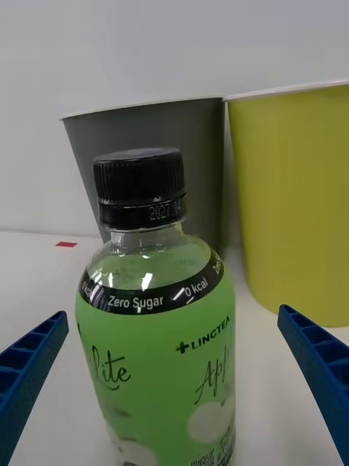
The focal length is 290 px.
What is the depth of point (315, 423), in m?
0.207
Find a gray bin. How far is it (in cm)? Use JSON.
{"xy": [199, 132], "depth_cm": 28.1}
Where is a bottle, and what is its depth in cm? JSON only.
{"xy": [156, 324], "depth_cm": 8.7}
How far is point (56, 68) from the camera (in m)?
0.471
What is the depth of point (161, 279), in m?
0.090
